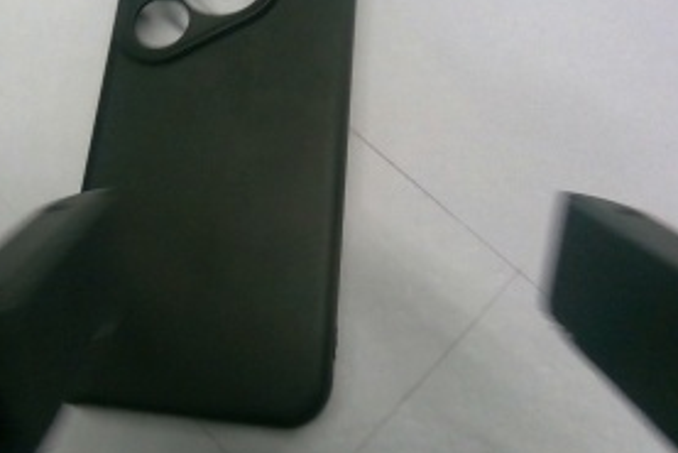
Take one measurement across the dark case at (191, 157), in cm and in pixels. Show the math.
True span ~ 7.7 cm
Opposite edges: (91, 151), (342, 166)
Span in the image = sqrt((342 - 91)**2 + (166 - 151)**2) = 251 px
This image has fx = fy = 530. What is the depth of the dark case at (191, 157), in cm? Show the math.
Distance = focal length * true span / span in the image = 530 * 7.7 / 251 = 16.3 cm
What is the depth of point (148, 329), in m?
0.15
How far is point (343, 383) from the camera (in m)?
0.15
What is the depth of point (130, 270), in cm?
15.2
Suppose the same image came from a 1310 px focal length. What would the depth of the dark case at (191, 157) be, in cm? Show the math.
Distance = focal length * true span / span in the image = 1310 * 7.7 / 251 = 40.2 cm
